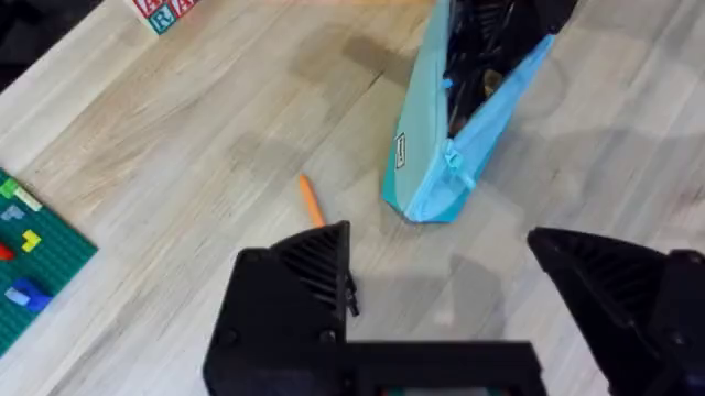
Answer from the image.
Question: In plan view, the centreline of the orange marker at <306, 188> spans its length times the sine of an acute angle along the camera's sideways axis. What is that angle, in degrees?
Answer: 22°.

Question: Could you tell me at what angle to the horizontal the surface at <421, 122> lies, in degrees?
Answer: 68°.

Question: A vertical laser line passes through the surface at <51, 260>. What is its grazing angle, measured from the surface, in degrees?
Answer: 87°.

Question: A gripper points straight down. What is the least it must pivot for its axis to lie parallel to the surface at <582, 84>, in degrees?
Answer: 90°.

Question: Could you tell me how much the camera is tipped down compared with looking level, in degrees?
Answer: 74°.

